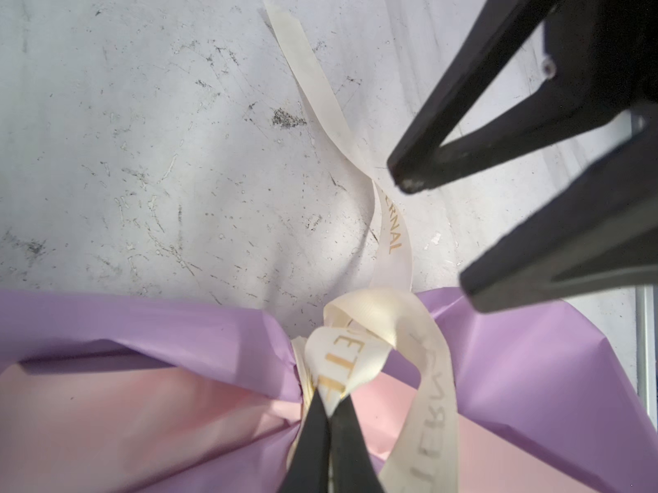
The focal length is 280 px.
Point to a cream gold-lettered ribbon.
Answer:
(390,337)

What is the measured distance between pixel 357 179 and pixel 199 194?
11.8cm

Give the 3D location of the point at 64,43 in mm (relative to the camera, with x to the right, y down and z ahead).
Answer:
(-200, -144, 212)

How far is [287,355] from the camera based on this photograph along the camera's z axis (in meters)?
0.139

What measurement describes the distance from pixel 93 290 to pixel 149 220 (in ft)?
0.172

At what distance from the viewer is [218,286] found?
0.622ft

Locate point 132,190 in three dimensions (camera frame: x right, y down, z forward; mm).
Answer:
(-137, -37, 196)

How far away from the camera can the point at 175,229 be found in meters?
0.194

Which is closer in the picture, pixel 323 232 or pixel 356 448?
pixel 356 448

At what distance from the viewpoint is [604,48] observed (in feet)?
0.244

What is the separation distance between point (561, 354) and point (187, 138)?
0.283 meters

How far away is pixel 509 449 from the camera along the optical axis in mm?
102

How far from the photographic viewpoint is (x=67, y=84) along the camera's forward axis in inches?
8.08

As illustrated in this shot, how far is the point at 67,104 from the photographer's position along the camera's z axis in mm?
202

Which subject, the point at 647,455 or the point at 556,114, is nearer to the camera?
the point at 556,114

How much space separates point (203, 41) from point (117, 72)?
69 millimetres

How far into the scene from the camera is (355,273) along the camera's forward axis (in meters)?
0.204
